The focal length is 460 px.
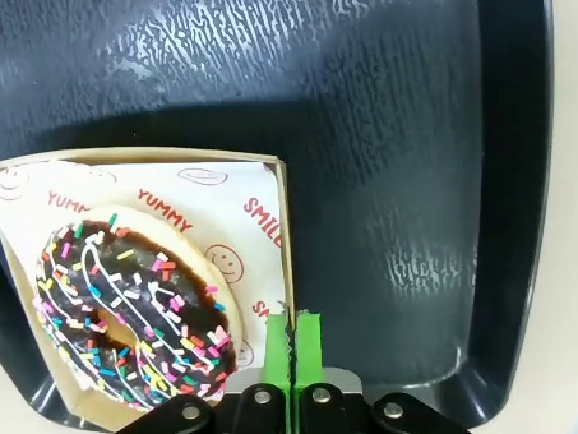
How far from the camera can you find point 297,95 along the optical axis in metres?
0.168

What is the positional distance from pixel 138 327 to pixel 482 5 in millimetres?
176

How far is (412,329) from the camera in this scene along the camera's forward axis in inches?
8.59

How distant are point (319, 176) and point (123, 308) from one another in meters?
0.092

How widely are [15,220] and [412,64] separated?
6.48 inches

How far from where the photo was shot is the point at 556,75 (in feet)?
0.520

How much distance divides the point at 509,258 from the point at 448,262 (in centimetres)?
2.9

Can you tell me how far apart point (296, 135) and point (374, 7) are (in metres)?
0.057

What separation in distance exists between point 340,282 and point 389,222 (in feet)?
0.122

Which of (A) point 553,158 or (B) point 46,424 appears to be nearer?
(A) point 553,158

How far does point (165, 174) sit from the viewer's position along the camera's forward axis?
146mm

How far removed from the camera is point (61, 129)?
181mm

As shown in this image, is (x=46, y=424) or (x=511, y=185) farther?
(x=46, y=424)

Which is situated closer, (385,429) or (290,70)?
(385,429)

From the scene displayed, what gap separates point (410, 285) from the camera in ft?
0.673

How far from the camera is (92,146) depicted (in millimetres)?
184

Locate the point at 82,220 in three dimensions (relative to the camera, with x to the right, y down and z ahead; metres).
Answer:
(-0.075, 0.001, 0.158)

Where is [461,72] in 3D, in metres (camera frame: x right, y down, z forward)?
(0.064, -0.054, 0.158)

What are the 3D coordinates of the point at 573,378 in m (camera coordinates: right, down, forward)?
(0.177, 0.101, 0.239)

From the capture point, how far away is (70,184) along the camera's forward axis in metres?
0.153

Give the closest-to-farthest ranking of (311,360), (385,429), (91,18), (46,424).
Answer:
(385,429), (311,360), (91,18), (46,424)

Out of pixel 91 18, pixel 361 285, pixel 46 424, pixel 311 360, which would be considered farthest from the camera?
pixel 46 424

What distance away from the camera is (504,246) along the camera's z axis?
0.179m
